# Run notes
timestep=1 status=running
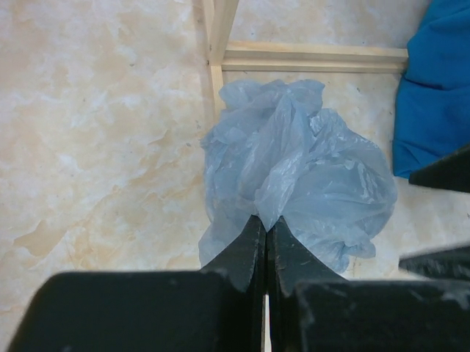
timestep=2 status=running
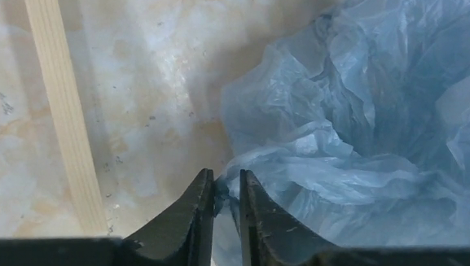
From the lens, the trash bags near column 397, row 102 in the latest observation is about 0.179 m away.
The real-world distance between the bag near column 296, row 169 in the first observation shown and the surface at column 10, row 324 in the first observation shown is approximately 0.302 m.
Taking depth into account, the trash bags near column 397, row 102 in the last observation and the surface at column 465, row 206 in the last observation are 0.061 m apart.
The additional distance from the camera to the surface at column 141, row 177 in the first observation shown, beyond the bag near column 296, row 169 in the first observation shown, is 0.199 m.
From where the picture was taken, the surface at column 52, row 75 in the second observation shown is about 0.142 m away.
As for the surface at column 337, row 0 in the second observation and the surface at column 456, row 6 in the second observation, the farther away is the surface at column 337, row 0 in the second observation.
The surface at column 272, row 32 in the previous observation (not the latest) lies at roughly 0.408 m from the camera.
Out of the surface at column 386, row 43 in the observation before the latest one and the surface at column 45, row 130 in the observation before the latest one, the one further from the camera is the surface at column 386, row 43 in the observation before the latest one.
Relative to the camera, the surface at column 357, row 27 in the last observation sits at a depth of 0.173 m.
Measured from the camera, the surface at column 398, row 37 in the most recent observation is 0.176 m away.
